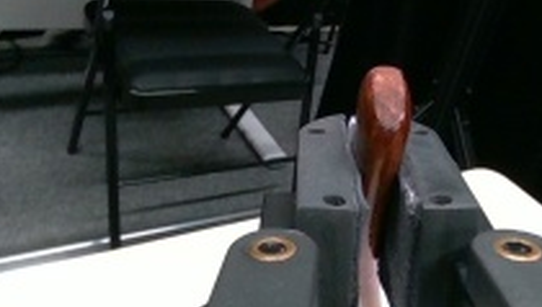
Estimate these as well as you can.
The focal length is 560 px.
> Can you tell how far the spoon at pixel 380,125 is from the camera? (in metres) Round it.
0.09 metres.
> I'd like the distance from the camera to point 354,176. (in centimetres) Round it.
9 centimetres.
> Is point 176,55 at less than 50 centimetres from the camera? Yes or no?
No.
